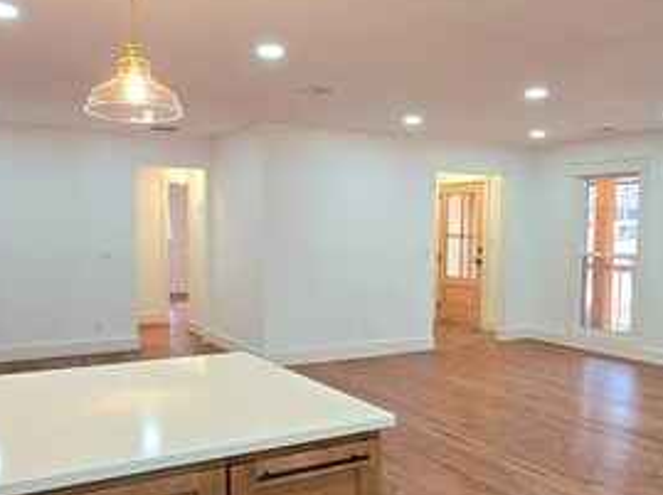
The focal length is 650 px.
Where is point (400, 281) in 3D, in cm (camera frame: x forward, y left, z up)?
(706, -74, -38)

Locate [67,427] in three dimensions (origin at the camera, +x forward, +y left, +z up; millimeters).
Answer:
(1610, 655, -448)

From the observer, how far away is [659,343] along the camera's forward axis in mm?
6629

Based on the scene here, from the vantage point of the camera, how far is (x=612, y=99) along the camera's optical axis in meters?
5.05

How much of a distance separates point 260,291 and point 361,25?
3520 millimetres

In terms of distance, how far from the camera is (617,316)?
286 inches

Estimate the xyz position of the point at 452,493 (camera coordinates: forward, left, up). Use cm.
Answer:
(338, -63, -128)

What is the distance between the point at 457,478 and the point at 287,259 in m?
3.21

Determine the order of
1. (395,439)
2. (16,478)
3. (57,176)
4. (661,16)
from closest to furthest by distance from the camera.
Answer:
(16,478), (661,16), (395,439), (57,176)

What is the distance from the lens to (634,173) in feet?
22.7

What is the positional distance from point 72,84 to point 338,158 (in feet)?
9.11

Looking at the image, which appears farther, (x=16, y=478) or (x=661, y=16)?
(x=661, y=16)

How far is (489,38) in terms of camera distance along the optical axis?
11.3ft

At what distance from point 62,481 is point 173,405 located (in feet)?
1.62

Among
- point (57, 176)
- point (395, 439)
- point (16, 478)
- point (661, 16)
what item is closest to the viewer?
point (16, 478)

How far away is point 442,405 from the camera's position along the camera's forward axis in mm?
5082

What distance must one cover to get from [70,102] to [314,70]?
7.49ft

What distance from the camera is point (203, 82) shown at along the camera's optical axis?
14.8 feet

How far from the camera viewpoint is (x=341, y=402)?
1858 millimetres

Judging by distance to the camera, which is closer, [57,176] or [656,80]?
[656,80]

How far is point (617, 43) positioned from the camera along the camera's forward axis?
11.5ft

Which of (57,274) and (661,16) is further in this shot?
(57,274)

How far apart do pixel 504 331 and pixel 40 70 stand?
5840 millimetres
